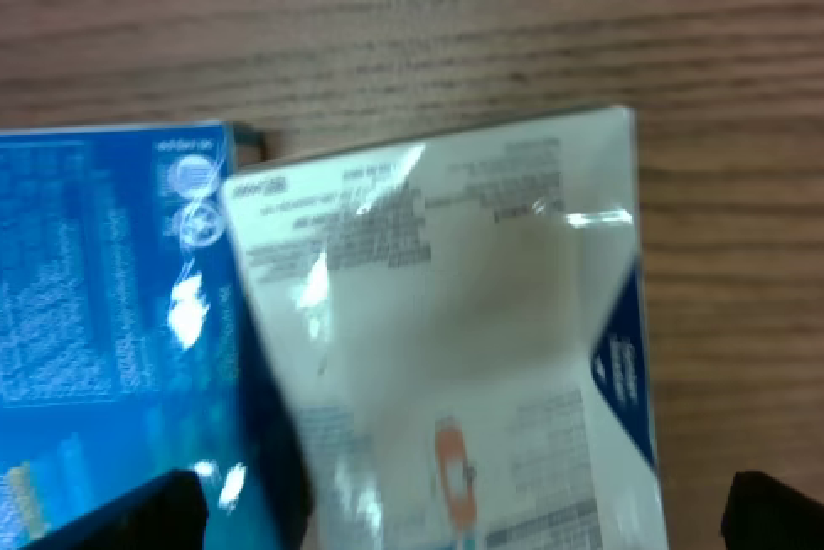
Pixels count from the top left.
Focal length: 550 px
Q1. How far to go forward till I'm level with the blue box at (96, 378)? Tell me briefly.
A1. 1 inch.

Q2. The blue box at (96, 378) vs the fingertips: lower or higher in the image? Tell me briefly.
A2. In the image, the blue box at (96, 378) appears higher than the fingertips.

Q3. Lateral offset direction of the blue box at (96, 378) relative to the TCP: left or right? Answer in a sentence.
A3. That's left.

